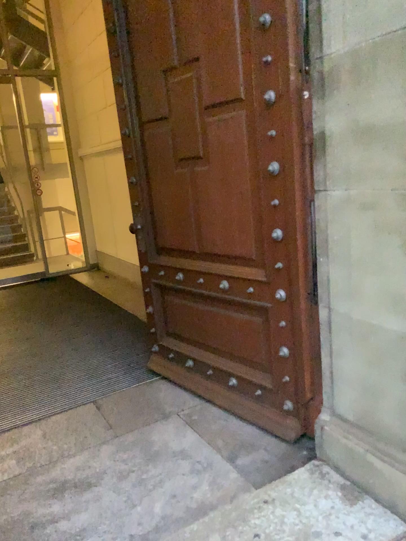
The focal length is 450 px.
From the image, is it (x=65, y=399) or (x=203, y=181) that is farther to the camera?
(x=65, y=399)

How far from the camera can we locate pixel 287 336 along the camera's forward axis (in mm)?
2203

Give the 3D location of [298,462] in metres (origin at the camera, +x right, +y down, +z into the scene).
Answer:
(0.45, 0.92, 2.10)

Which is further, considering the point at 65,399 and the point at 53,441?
the point at 65,399

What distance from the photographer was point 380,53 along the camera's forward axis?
1.50 metres

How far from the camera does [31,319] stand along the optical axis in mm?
4570

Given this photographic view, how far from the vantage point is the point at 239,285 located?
2.42 m

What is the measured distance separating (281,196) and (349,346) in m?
0.73

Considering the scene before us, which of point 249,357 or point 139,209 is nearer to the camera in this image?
point 249,357

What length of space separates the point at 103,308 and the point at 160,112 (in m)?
2.63

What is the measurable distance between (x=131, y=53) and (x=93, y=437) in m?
2.22

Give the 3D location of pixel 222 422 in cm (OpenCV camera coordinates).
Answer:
(11, 88, 250)

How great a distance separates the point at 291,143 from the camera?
76.9 inches

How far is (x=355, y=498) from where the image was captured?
183cm

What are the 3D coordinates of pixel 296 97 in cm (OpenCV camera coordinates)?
(40, -71, 190)

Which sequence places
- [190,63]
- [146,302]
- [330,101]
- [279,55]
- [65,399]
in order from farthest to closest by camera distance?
[146,302] > [65,399] > [190,63] > [279,55] > [330,101]

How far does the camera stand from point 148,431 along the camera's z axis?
8.13 feet

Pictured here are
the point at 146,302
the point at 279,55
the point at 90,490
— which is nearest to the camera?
the point at 279,55

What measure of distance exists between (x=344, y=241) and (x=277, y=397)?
100 centimetres

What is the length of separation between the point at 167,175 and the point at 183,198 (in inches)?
8.2

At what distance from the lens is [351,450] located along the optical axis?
1.91m

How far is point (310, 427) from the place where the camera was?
2232mm

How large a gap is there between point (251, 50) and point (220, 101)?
0.30m
